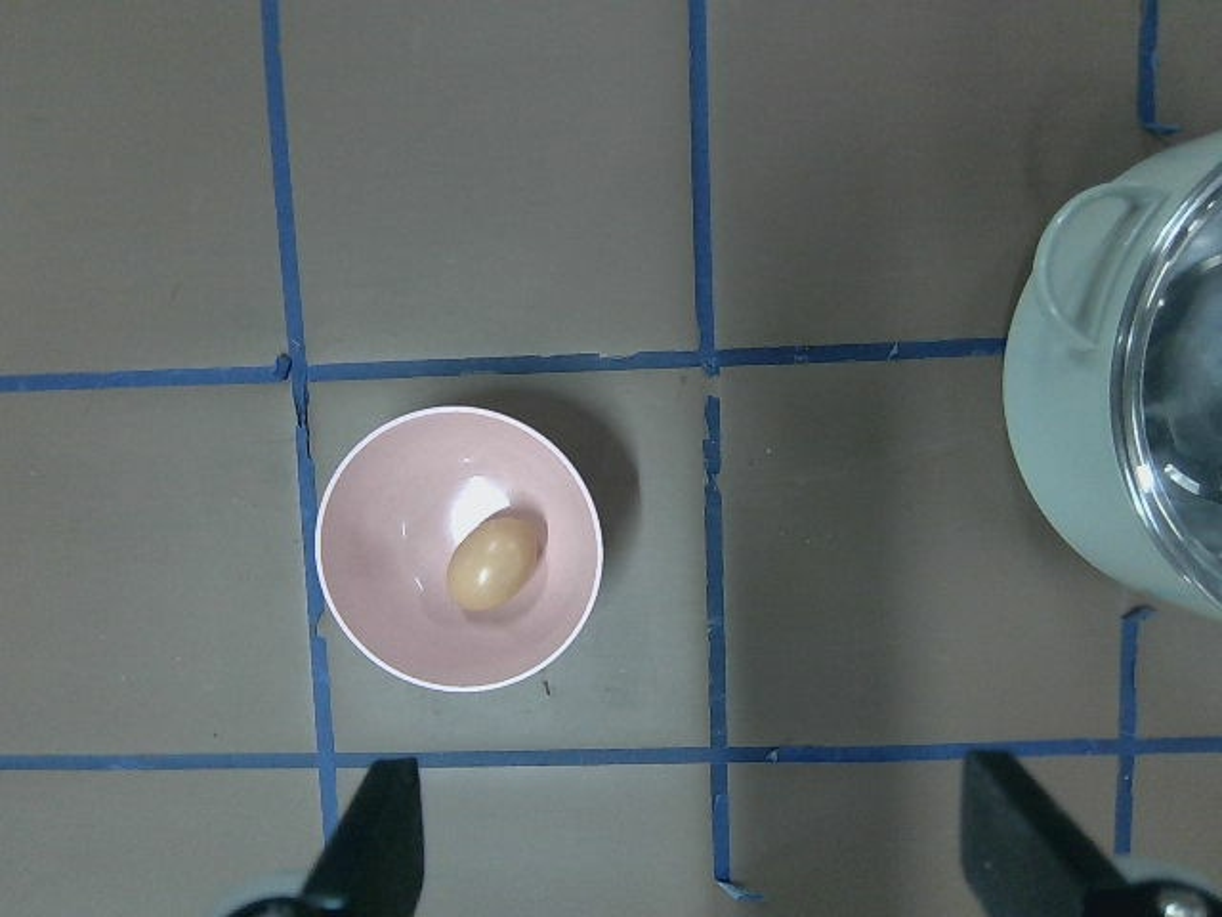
<question>Select the object that is smaller in real life: the pink bowl seen at x=440, y=469 or the egg.</question>
<answer>egg</answer>
<question>Going by the photo, to move the lid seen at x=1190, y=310 to where the egg is, would you go right or left?</question>
<answer>left</answer>
<question>To get the lid onto the pink bowl seen at x=440, y=469, is the required image direction down or up?</question>
<answer>down</answer>
